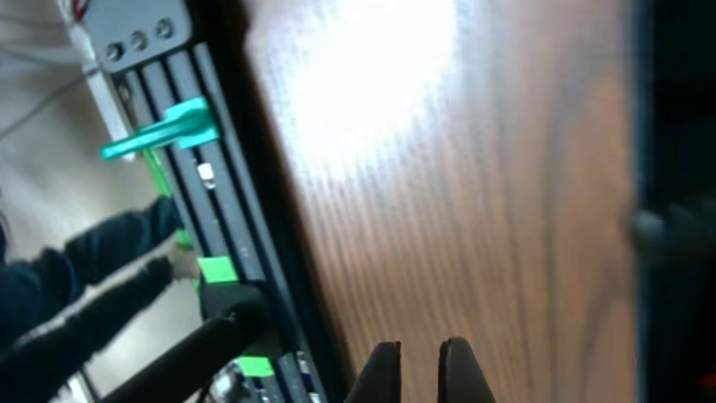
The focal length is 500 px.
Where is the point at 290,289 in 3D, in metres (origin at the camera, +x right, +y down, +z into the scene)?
(-0.035, 0.047, 0.268)

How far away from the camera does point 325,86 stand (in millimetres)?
236

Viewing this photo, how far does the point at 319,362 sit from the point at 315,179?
0.105 m

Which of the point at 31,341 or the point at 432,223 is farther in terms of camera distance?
the point at 31,341

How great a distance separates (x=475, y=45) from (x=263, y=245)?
0.148 meters

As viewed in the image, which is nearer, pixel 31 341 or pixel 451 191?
pixel 451 191

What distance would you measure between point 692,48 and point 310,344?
224 mm

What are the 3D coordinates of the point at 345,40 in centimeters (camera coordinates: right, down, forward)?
(-0.5, -7.2, 22.3)

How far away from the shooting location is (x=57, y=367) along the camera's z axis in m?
1.180

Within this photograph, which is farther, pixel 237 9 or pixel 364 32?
pixel 237 9

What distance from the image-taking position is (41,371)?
1.142 m

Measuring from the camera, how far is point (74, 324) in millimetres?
1264

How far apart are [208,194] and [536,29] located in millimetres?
182

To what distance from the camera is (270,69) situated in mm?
247

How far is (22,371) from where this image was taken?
1.109 metres

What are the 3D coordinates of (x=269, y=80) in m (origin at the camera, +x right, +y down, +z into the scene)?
(-0.043, -0.060, 0.249)

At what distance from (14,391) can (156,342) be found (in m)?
0.662

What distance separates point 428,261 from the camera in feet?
0.792

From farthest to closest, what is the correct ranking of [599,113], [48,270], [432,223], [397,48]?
[48,270], [432,223], [397,48], [599,113]

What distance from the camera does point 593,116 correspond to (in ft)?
0.606

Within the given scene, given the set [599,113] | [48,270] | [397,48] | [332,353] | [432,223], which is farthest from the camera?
[48,270]

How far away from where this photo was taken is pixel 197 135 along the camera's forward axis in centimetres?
25.3

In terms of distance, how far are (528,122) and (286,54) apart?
119mm
